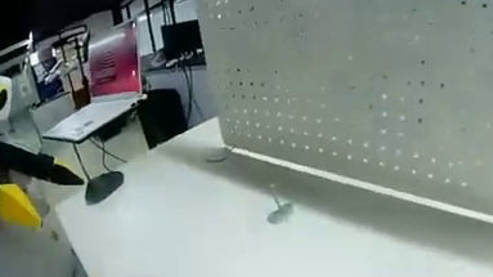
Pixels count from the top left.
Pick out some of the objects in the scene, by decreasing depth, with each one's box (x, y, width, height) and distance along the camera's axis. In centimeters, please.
black computer monitor: [162, 21, 40, 40], 282.5 cm
laptop: [42, 21, 101, 122], 74.7 cm
small grey metal hook: [266, 184, 27, 40], 38.8 cm

